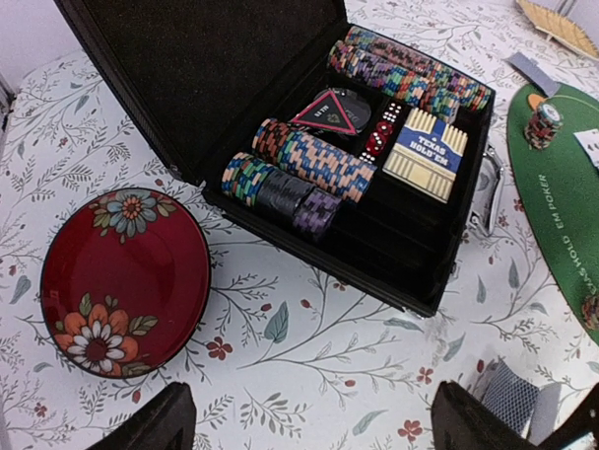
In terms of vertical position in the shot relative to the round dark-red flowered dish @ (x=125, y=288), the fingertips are further down.
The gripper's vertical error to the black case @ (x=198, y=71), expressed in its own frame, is 0.100 metres up.
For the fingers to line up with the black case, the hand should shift 0.087 metres to the left.
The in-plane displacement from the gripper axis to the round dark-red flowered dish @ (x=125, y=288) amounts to 0.152 metres to the left and 0.058 metres down.
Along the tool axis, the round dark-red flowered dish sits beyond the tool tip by 0.135 metres.
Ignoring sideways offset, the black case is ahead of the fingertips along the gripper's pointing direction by 0.191 metres.
